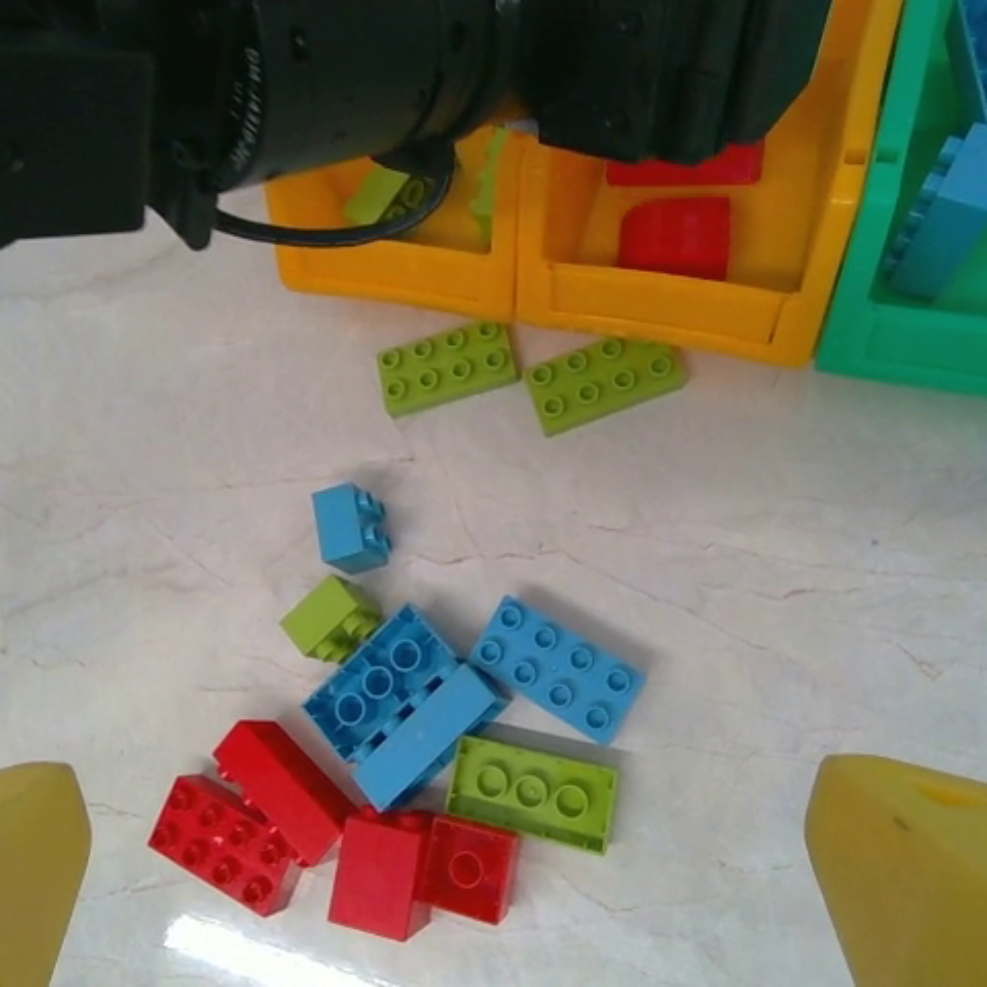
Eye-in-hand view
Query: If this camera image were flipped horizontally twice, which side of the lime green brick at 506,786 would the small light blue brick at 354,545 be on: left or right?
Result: left
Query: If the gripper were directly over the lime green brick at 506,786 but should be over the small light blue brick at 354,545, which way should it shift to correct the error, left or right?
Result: left
